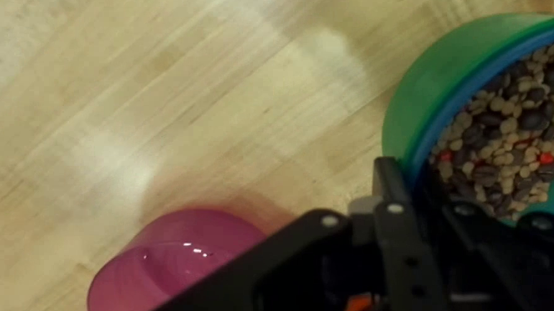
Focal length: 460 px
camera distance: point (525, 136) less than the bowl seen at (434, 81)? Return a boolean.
False
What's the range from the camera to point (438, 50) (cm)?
18 cm
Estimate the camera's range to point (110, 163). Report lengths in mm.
282 mm
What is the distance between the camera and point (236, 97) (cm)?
25 cm
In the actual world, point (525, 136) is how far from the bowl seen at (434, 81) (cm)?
8 cm
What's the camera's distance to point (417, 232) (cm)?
11 cm
